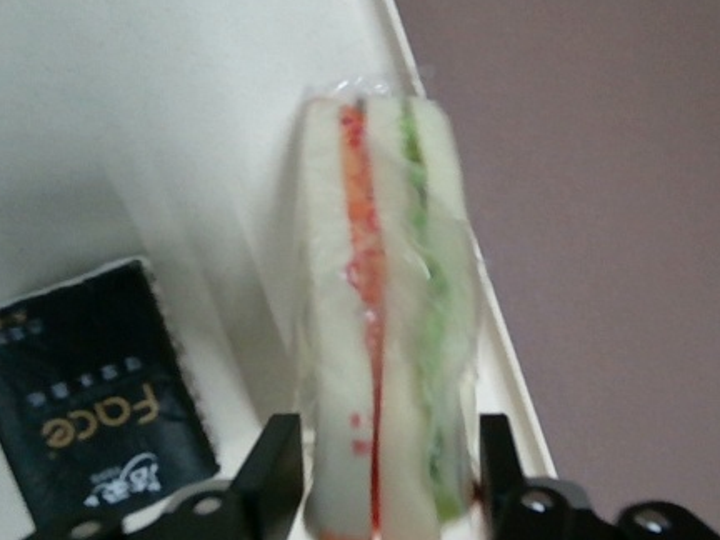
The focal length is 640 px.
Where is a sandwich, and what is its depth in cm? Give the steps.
Pixel: (387, 320)
Edge pixels: (305, 323), (478, 322)
Size in the image = √((478 - 305)² + (323 - 322)²) = 173 px
Real size ≈ 4.9 cm
Depth = focal length · real size / size in the image = 640 · 4.9 / 173 = 18.1 cm
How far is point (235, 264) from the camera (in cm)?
22.8
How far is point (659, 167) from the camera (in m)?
0.275
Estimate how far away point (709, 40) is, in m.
0.280
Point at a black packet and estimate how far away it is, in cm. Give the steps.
Pixel: (85, 414)
Edge pixels: (45, 291), (129, 514)
Size in the image = √((129 - 45)² + (514 - 291)²) = 238 px
Real size ≈ 7.2 cm
Depth = focal length · real size / size in the image = 640 · 7.2 / 238 = 19.4 cm
